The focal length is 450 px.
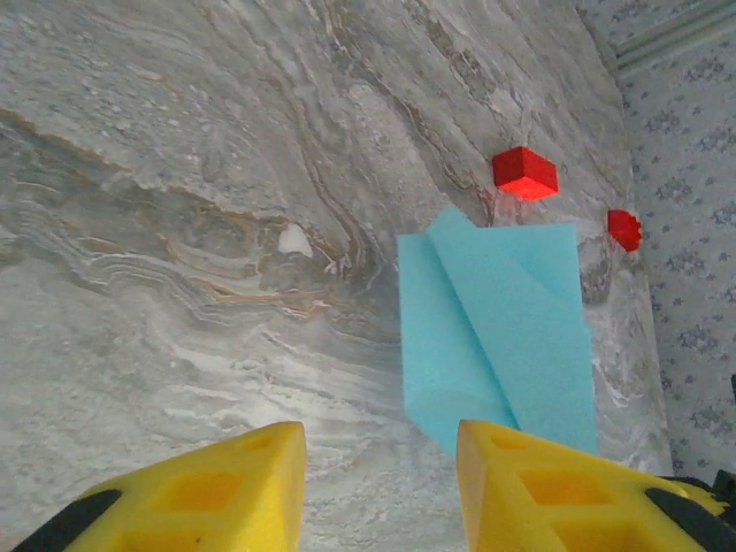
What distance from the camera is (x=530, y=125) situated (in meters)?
0.47

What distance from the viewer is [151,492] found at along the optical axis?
0.06 m

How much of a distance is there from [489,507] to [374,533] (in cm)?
21.4

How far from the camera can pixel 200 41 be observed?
0.23m

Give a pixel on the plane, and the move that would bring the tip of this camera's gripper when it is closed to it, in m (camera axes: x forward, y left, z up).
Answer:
(495,334), offset (0.138, -0.061, 0.006)

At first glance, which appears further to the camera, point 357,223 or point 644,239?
point 644,239

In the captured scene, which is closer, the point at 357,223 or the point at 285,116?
the point at 285,116

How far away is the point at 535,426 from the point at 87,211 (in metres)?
0.23

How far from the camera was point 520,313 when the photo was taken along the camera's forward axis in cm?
22.8

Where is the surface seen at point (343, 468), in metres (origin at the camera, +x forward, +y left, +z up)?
(0.246, 0.017, -0.105)

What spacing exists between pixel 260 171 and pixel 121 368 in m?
0.12

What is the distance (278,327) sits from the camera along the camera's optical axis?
233 millimetres

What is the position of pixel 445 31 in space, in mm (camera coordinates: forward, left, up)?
(384, -62, 210)

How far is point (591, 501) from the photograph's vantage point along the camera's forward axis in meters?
0.07

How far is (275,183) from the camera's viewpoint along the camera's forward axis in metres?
0.25

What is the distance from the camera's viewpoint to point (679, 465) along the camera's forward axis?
62.5 centimetres

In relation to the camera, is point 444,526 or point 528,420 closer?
point 528,420
